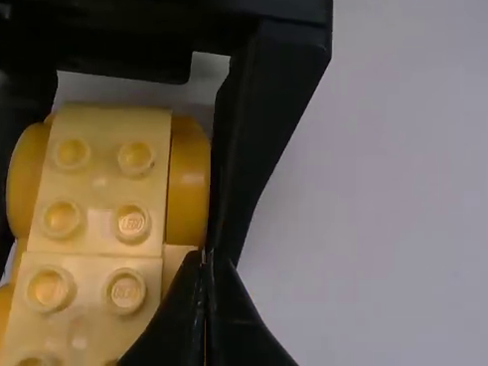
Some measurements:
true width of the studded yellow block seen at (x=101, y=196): 3.1 cm
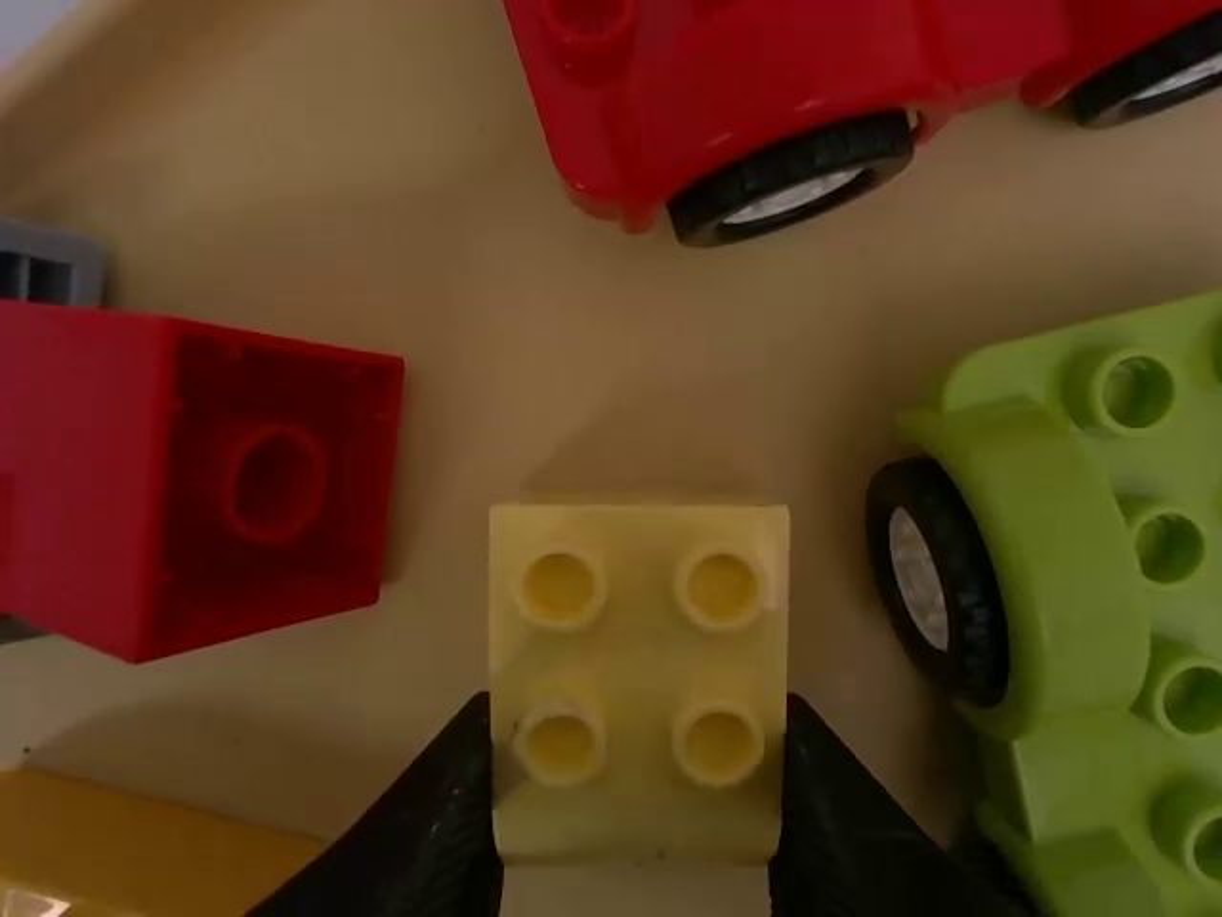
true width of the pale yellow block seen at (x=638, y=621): 3.2 cm
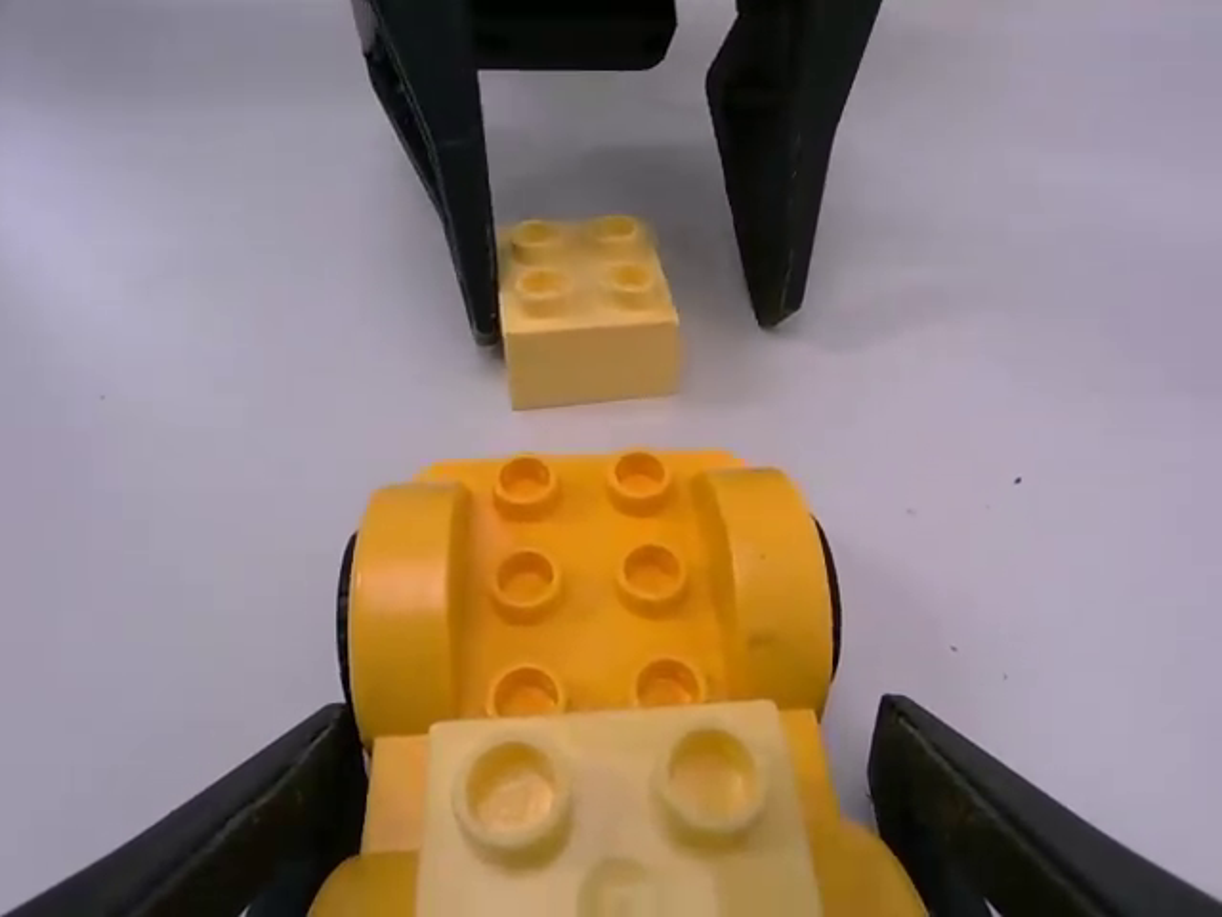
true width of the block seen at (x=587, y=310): 3.2 cm
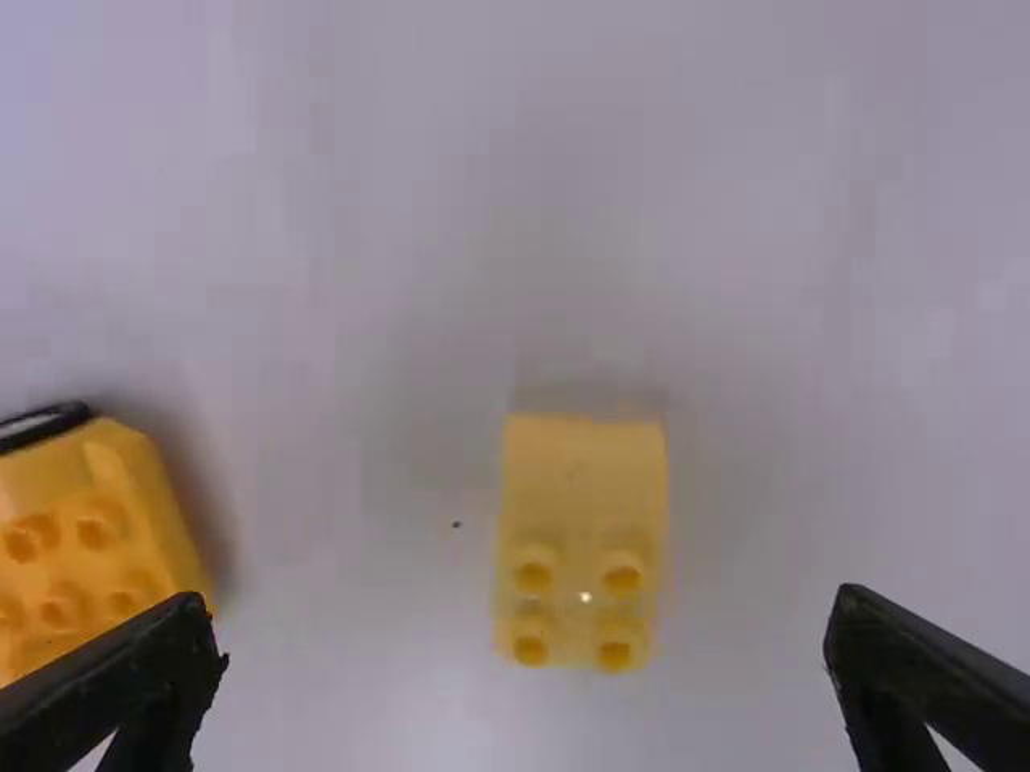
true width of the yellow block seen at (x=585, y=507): 3.1 cm
